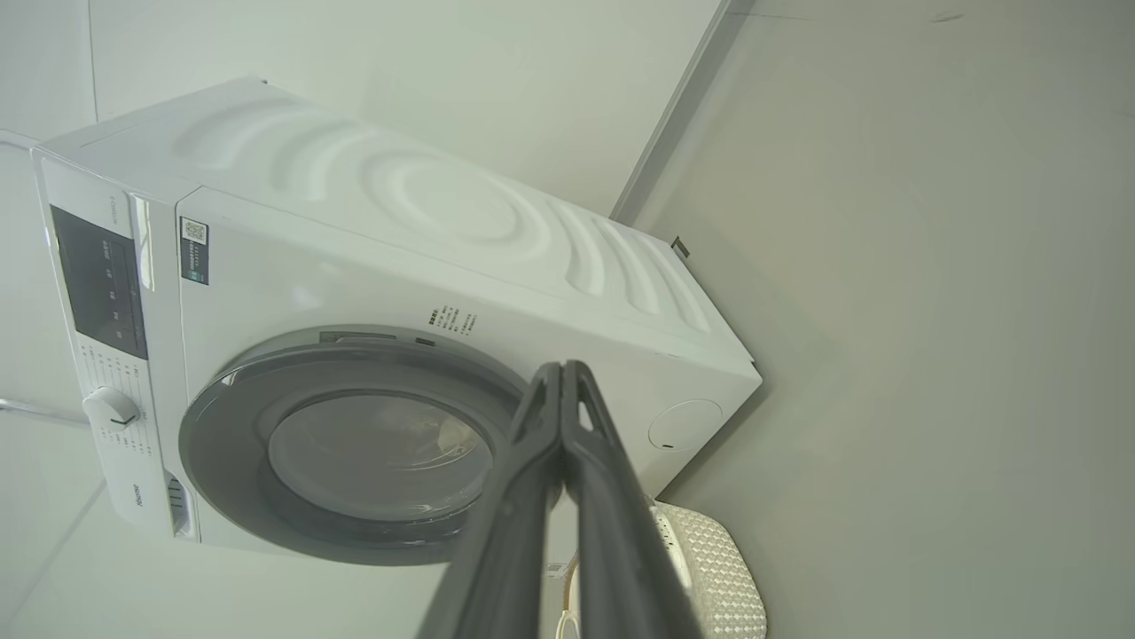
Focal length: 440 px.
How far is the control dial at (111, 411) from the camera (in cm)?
44.0
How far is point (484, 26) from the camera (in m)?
0.844
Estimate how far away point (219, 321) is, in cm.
40.5
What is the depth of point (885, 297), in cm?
44.7
